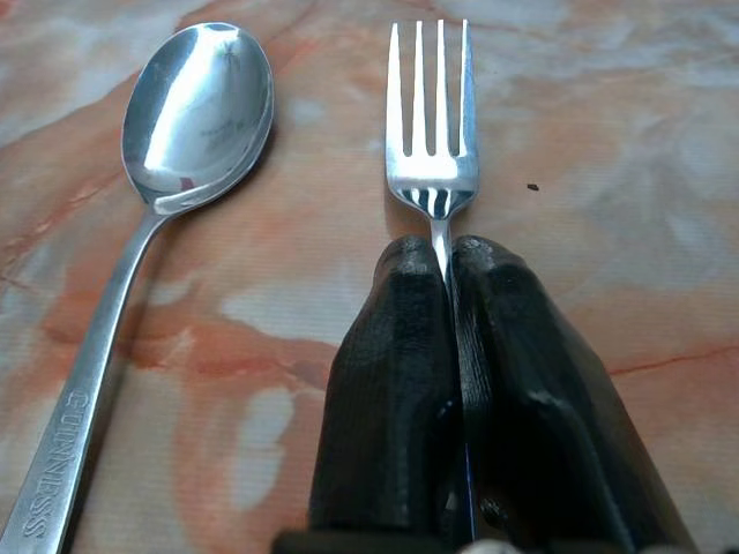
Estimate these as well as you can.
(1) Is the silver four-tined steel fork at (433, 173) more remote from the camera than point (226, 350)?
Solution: yes
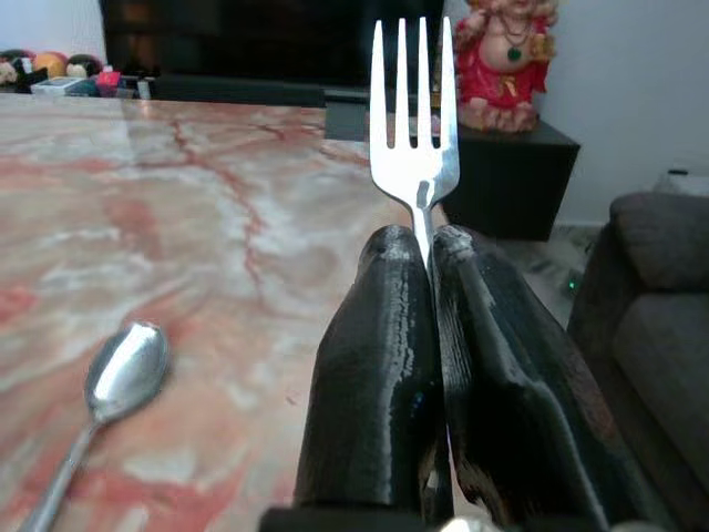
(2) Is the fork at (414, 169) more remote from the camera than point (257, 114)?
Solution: no
